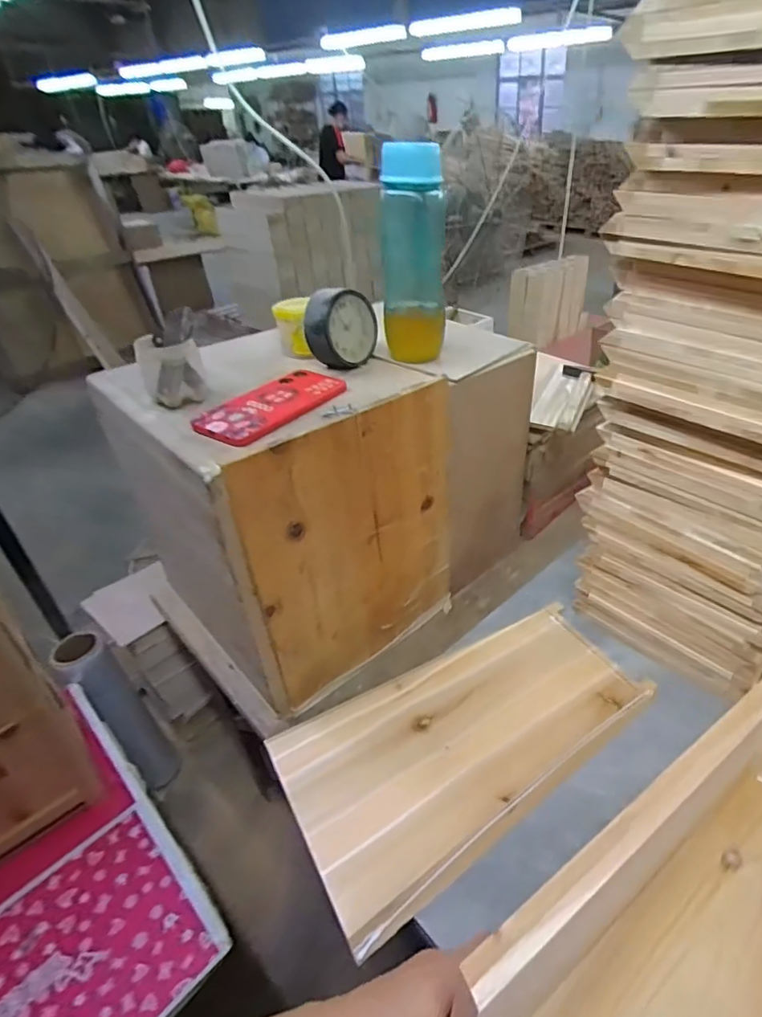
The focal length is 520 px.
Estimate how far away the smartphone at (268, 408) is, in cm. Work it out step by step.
Edge pixels: (207, 437), (335, 377)
Real span parallel to the image plane ~ 15.6 cm
Span in pixels = sqrt((335 - 207)**2 + (437 - 377)**2) = 141 px
Distance = focal length * real span / span in pixels = 520 * 15.6 / 141 = 57.5 cm
